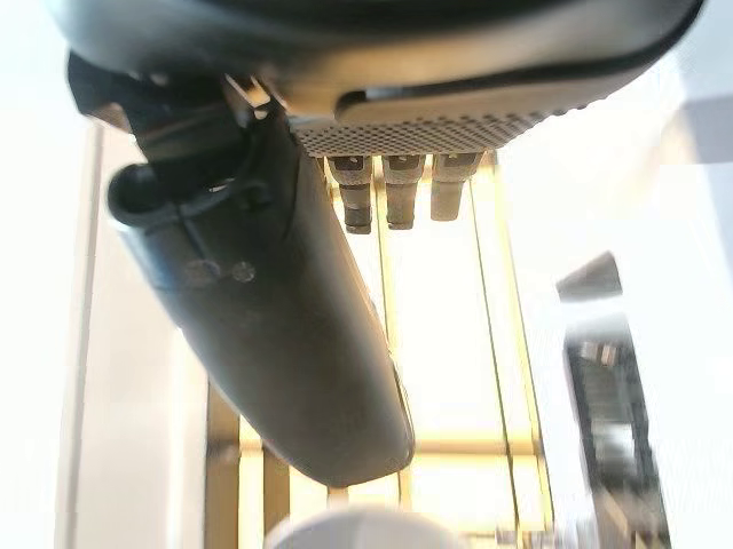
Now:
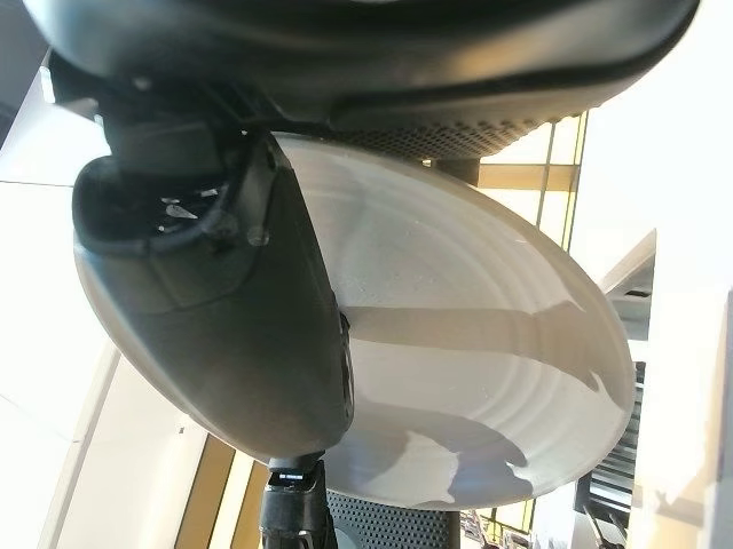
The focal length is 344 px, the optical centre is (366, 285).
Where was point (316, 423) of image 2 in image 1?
on the gripper
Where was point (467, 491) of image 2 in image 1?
out of view
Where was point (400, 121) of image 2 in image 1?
on the gripper
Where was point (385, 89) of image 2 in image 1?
on the gripper
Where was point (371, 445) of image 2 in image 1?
out of view
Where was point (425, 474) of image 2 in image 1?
out of view
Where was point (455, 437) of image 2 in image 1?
out of view
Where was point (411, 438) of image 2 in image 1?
out of view
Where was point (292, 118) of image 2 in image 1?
on the gripper
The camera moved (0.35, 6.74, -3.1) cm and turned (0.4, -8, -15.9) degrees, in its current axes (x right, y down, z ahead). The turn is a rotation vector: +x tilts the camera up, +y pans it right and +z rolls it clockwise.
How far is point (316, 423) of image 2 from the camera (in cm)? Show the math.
Match in image 1: it moves with the camera, so can't triangulate
Depth ≈ 8.7 cm
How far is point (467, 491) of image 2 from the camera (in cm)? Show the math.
Match in image 1: out of view, so can't triangulate
Depth ≈ 16.5 cm
